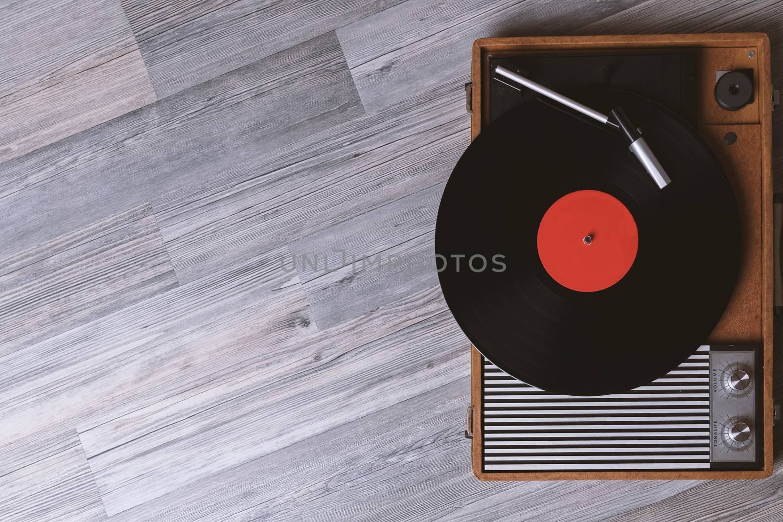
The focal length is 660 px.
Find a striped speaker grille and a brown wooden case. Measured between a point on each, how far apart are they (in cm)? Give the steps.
Striped speaker grille: pixel (598, 424), depth ~ 66.4 cm
Brown wooden case: pixel (743, 183), depth ~ 66.0 cm
Difference in the image plane ~ 28.1 cm
Depth difference = 66.4 - 66.0 = 0.4 cm
Total distance = sqrt(difference in the image plane**2 + depth difference**2) = sqrt(28.1**2 + 0.4**2) = 28.1 cm
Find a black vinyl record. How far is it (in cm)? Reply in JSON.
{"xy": [618, 310], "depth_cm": 64.3}
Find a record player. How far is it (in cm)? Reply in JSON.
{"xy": [642, 268], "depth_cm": 64.3}
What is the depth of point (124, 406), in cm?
79.1
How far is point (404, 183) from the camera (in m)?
0.77
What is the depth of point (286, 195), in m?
0.78
